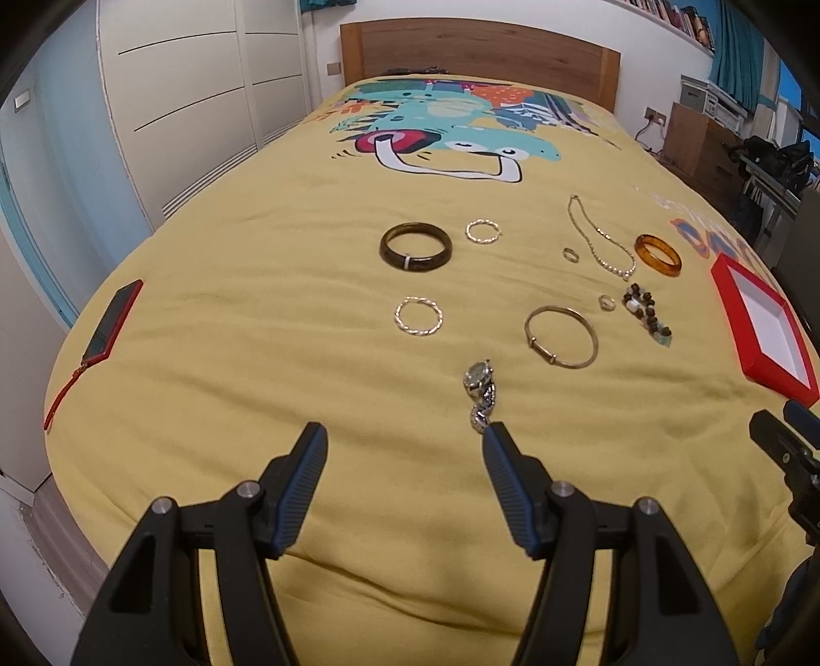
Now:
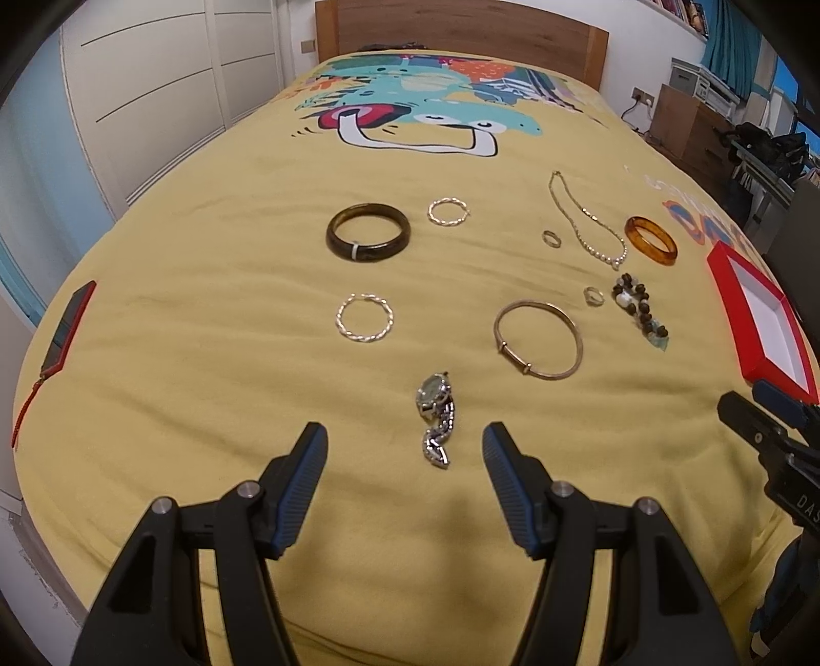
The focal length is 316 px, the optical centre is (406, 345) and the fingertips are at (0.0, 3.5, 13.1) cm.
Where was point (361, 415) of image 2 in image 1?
[419, 392]
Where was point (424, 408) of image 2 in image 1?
[471, 387]
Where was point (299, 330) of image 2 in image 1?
[362, 324]
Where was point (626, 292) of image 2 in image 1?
[634, 299]
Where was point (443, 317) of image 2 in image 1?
[482, 317]
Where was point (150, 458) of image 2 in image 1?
[215, 433]
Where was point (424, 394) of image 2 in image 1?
[470, 377]
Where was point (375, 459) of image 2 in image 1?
[432, 427]
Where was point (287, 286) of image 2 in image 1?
[348, 288]
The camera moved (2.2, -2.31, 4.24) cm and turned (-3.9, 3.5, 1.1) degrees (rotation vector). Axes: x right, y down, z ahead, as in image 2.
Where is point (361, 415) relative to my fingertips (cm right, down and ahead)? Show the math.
Match in image 1: (419, 392)
Lens distortion: small
Without the rotation = (419, 392) rotated by (3.9, -3.5, -1.1) degrees = (400, 370)
Shift in y = 370 − 415 = -45 px
Pixels from centre = 370 − 345 = 25 px
Depth = (focal length × move down − pixels from centre × move ahead) ÷ shift = (316 × (-2.31) − 25 × 4.24) ÷ (-45) = (-729.96 − 106) ÷ (-45) = -835.96 ÷ (-45) = 18.6 cm
Right of the camera ≈ -2.7 cm
Down from the camera ≈ 4.3 cm
From the fingertips = (right, down, depth) − fingertips = (-2.7, 4.3, 18.6) − (0.0, 3.5, 13.1) = (-2.7, 0.8, 5.5) cm
Between the fingers? no
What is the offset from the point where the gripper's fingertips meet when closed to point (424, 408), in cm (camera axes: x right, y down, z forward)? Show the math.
Match in image 1: (471, 387)
Lens distortion: small
Without the rotation = (471, 387) rotated by (3.9, -3.5, -1.1) degrees = (451, 364)
Shift in y = 364 − 408 = -44 px
Pixels from centre = 364 − 345 = 19 px
Depth = (focal length × move down − pixels from centre × move ahead) ÷ shift = (316 × (-2.31) − 19 × 4.24) ÷ (-44) = (-729.96 − 80.56) ÷ (-44) = -810.52 ÷ (-44) = 18.4 cm
Right of the camera = (x − centre x) × depth ÷ focal length = (424 − 406) × 18.4 ÷ 316 = 1.0 cm
Down from the camera = (y − centre y) × depth ÷ focal length = (408 − 345) × 18.4 ÷ 316 = 3.7 cm
From the fingertips = (right, down, depth) − fingertips = (1.0, 3.7, 18.4) − (0.0, 3.5, 13.1) = (1.0, 0.2, 5.3) cm
Between the fingers? no
